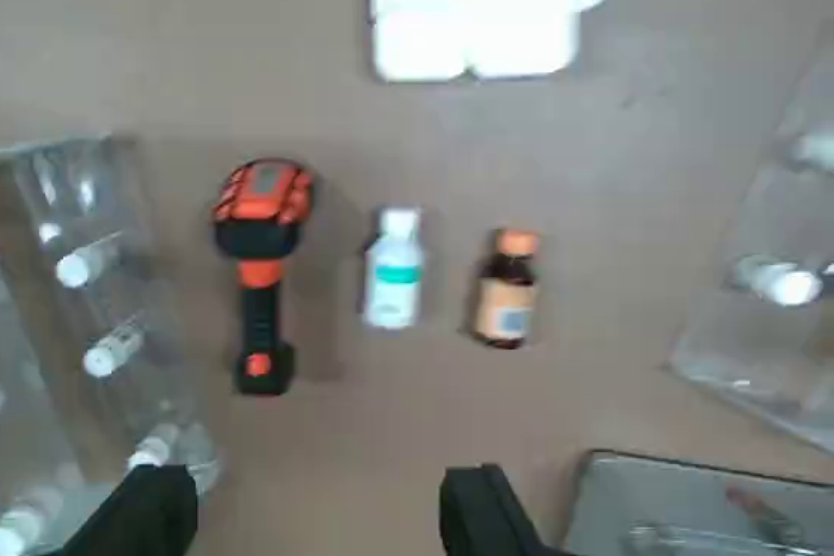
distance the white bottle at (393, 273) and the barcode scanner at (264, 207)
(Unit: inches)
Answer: Roughly 5.0 inches in a straight line.
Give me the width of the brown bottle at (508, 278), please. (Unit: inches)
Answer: 1.9 inches
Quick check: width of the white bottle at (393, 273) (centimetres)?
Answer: I'd estimate 4.7 centimetres.
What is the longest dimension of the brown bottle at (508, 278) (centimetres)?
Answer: Somewhere around 10.1 centimetres.
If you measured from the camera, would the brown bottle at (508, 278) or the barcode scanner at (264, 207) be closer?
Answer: The barcode scanner.
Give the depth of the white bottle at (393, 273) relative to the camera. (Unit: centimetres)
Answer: Estimated at 49.3 centimetres.
